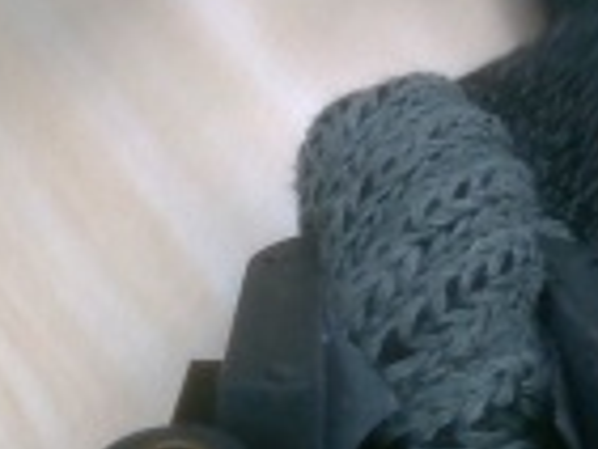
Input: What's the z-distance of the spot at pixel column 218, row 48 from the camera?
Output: 18.2 cm
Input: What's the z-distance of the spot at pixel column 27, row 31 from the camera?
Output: 18.4 cm
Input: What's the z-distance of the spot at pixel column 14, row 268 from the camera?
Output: 16.3 cm
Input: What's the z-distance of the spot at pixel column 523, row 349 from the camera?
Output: 9.1 cm
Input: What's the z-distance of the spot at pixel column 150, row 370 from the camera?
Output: 15.5 cm
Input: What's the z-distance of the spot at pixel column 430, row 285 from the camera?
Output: 9.3 cm
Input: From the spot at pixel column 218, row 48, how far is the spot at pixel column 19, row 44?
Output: 3.9 cm
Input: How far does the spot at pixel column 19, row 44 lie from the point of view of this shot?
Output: 18.3 cm
